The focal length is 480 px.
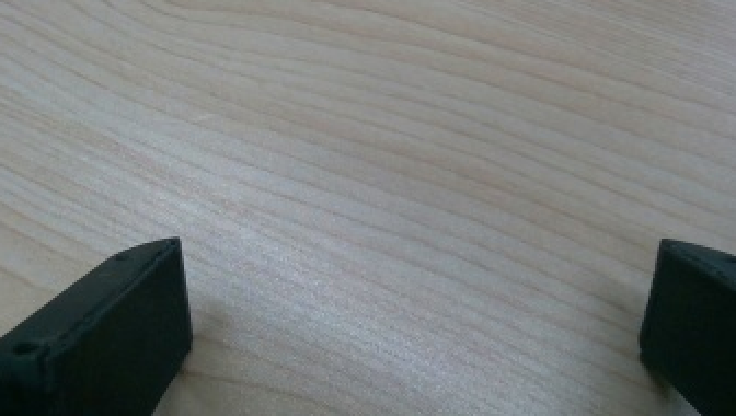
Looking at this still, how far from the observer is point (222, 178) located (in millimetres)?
116

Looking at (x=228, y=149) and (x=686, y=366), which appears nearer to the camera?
(x=686, y=366)

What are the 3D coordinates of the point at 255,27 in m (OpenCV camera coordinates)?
(-0.033, -0.053, 0.141)

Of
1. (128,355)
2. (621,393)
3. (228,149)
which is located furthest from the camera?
(228,149)

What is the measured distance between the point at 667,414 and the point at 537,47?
0.098m

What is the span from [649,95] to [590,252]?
5.2 cm

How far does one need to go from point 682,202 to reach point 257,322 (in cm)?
10.2

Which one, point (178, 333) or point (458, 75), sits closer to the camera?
point (178, 333)

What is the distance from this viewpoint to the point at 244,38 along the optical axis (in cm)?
13.9

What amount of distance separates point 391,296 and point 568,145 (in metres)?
0.060

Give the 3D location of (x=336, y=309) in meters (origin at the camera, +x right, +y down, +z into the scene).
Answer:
(-0.007, 0.022, 0.101)

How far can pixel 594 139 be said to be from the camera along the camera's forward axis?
121 mm

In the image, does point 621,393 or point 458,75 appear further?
point 458,75

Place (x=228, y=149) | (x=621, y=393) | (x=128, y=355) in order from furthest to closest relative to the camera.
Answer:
(x=228, y=149) > (x=621, y=393) > (x=128, y=355)

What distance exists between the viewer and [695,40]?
0.136 meters

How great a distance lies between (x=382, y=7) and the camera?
144 millimetres

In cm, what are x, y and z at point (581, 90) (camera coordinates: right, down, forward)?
(5.7, -3.1, 12.8)

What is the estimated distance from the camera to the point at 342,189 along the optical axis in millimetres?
115

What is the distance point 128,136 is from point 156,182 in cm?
1.7

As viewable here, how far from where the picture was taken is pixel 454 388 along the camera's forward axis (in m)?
0.093

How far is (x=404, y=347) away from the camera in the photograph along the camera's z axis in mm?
97

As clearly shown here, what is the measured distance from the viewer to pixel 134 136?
0.123 metres

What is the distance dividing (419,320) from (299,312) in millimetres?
26
